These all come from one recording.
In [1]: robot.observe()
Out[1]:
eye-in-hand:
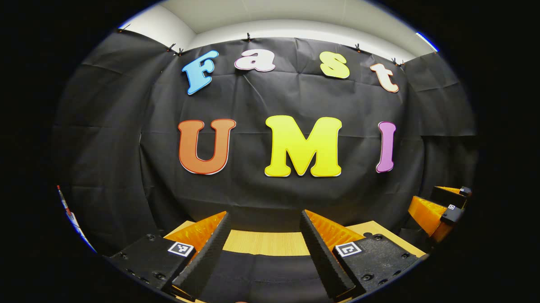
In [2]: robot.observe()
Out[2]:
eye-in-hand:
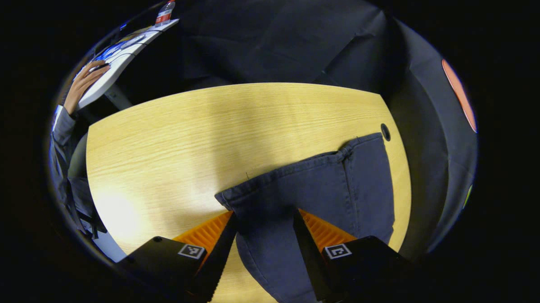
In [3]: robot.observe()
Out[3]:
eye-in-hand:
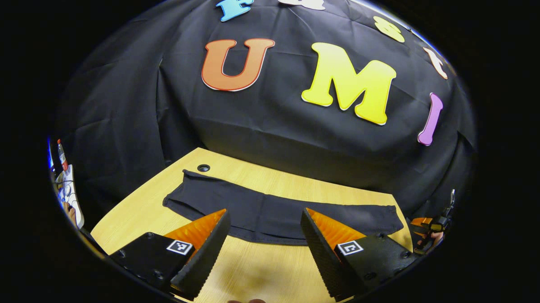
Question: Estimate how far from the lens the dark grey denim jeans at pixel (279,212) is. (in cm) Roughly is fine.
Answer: Roughly 40 cm

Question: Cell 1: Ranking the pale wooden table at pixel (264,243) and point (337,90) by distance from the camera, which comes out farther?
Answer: Point (337,90)

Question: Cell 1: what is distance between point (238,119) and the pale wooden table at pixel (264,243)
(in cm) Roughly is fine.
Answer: Roughly 56 cm

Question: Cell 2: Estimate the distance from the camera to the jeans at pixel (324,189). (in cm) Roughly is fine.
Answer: Roughly 18 cm

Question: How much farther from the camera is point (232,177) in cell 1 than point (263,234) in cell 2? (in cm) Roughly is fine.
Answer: 39 cm

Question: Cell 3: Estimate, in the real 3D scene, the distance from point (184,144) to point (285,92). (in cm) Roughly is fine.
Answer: Roughly 61 cm

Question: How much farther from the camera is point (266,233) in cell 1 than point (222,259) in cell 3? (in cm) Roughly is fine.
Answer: 30 cm

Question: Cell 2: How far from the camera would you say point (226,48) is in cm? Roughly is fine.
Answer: Roughly 46 cm

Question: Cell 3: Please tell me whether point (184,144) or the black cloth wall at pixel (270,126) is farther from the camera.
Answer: Point (184,144)

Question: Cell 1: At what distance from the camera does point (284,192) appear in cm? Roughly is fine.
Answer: Roughly 53 cm

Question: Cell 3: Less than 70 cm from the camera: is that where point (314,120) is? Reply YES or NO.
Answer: YES

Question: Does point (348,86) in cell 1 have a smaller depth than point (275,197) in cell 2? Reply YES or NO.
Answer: NO

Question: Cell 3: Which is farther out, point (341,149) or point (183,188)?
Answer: Point (341,149)

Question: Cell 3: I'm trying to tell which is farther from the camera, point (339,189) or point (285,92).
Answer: Point (339,189)

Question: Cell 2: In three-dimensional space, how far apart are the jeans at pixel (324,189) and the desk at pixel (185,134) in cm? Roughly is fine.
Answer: Roughly 19 cm

